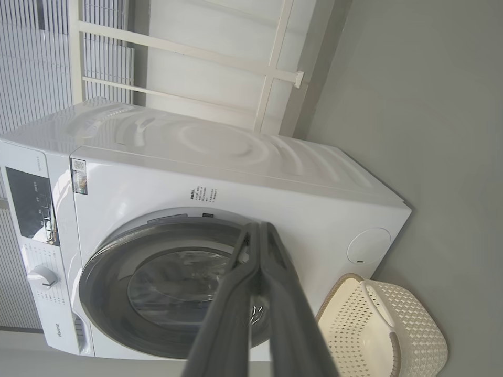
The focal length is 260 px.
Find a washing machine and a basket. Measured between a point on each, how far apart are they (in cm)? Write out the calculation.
Washing machine: pixel (139, 182), depth ≈ 46.1 cm
Basket: pixel (370, 339), depth ≈ 67.2 cm
Offset across the image ≈ 64.9 cm
Depth offset = 67.2 - 46.1 = 21.1 cm
Distance = √(offset across the image² + depth offset²) = √(64.9² + 21.1²) = 68.2 cm
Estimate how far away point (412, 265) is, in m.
0.574
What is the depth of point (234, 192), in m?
0.492
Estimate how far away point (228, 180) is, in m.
0.482
